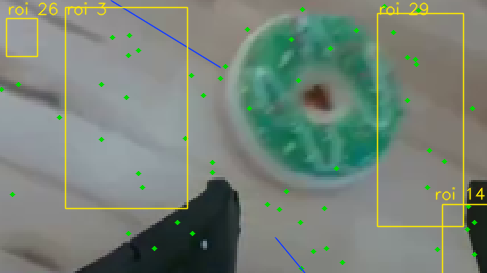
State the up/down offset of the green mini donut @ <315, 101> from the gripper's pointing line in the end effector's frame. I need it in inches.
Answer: up: 0.6
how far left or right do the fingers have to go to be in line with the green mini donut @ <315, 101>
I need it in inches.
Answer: left: 0.3
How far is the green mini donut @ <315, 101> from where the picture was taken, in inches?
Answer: 5.0
